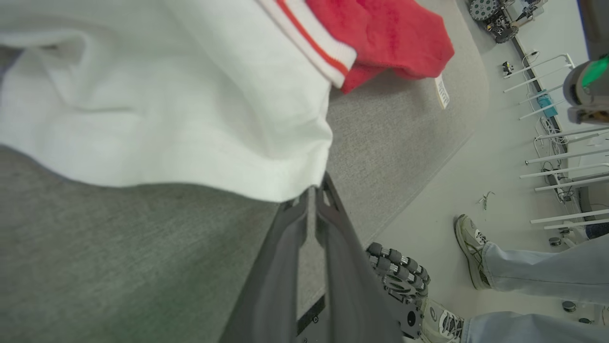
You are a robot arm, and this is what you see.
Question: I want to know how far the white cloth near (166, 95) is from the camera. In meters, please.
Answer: 0.084 m.

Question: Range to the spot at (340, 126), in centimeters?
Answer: 15.1 cm.

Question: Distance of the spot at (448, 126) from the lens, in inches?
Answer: 10.4 in.

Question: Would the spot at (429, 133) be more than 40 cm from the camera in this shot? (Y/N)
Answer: N.

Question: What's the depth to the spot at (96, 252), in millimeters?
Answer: 73 mm.

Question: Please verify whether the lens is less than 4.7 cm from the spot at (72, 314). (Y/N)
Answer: N.

